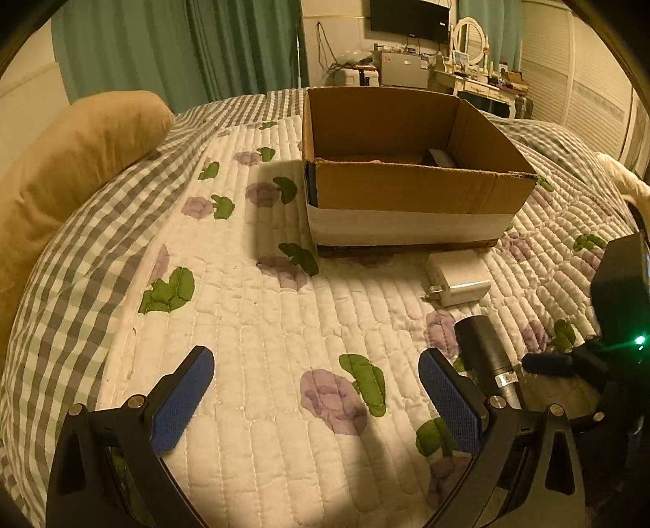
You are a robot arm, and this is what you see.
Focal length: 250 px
[request] Give me the depth of the spot at [303, 223]. Measure in centimeters. Number only.
[reply] 25.9
[request] What depth would a depth sensor at the camera report for the spot at [212, 308] (centimeters)? Number only.
[reply] 14.6
[request] At what distance from the camera does the spot at [336, 105] appear (centimeters)? Number only.
[reply] 26.4
